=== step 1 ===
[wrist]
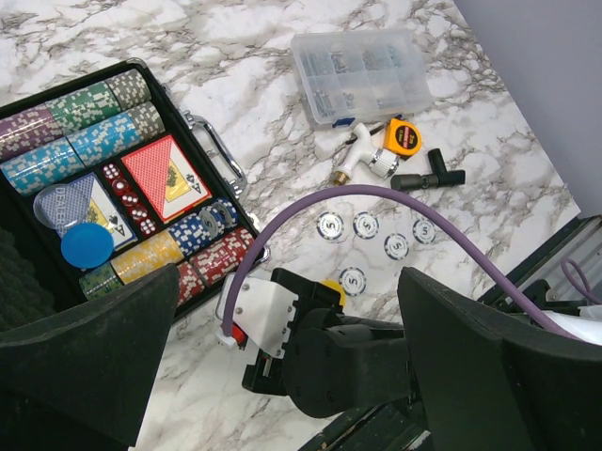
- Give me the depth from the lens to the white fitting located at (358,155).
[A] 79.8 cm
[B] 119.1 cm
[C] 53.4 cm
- C
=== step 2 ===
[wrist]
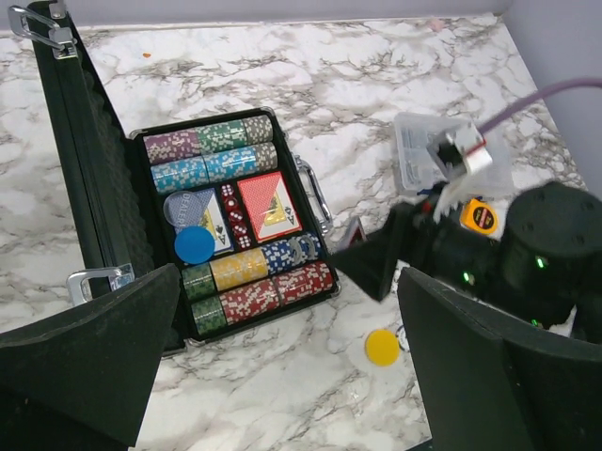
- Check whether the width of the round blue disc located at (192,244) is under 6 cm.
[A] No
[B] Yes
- B
